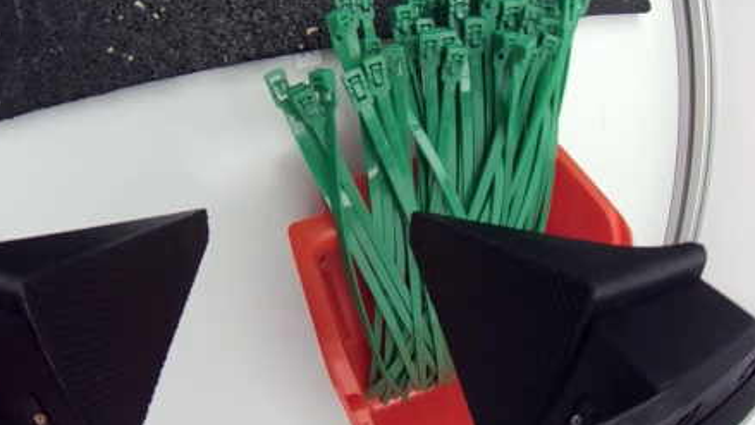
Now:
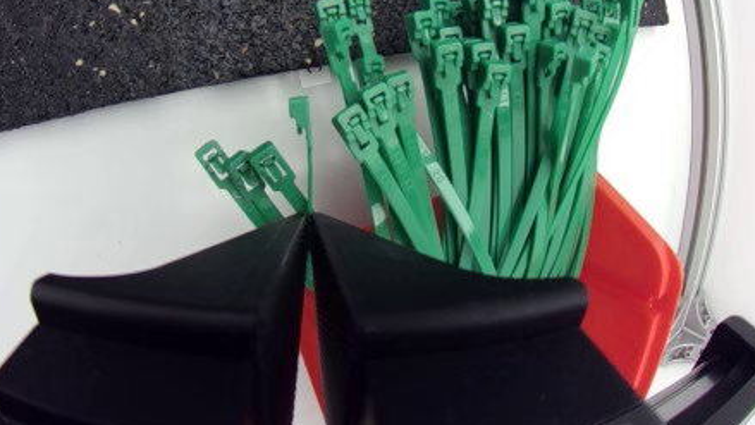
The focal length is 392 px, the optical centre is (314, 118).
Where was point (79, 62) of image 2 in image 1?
[110, 50]
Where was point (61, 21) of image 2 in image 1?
[93, 15]
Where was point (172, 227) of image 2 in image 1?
[188, 188]
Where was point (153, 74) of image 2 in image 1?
[173, 59]
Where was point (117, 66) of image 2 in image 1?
[143, 52]
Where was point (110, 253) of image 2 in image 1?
[134, 212]
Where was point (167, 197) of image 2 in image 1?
[184, 161]
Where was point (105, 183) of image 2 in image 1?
[132, 150]
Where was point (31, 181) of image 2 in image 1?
[67, 151]
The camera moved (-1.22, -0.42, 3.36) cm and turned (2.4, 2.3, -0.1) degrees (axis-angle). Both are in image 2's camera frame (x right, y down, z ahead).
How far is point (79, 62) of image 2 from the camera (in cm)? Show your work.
Same point in image 1: (110, 50)
Lens distortion: too large to triangulate
Estimated depth ≈ 15.2 cm
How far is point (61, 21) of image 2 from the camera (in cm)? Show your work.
Same point in image 1: (93, 15)
Lens distortion: too large to triangulate
Estimated depth ≈ 14.8 cm
